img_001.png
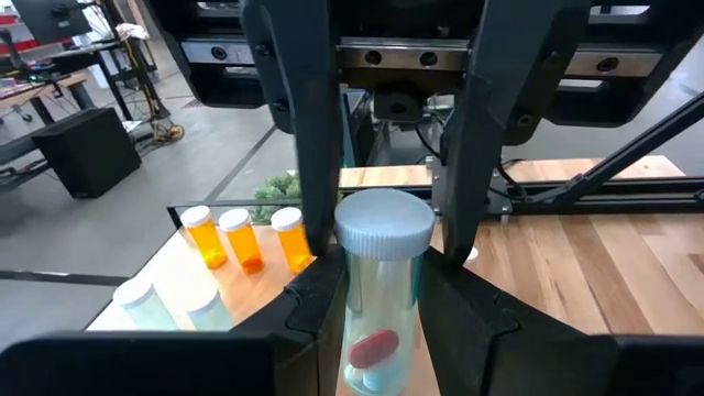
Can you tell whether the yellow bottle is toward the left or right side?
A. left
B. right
A
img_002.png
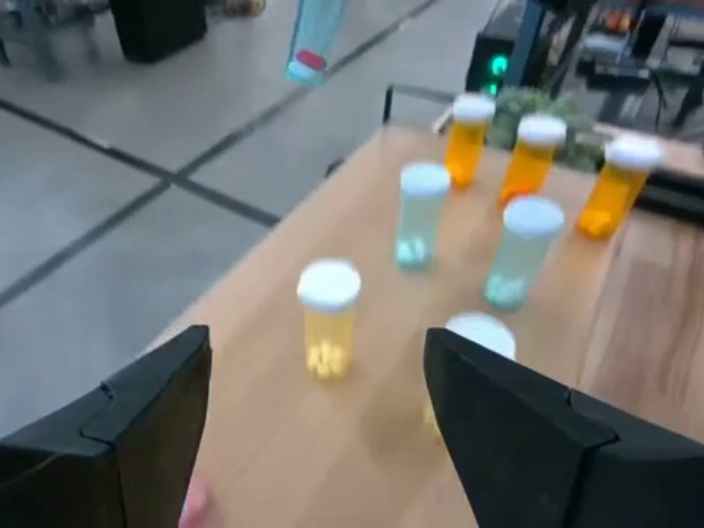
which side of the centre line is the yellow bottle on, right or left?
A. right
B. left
A
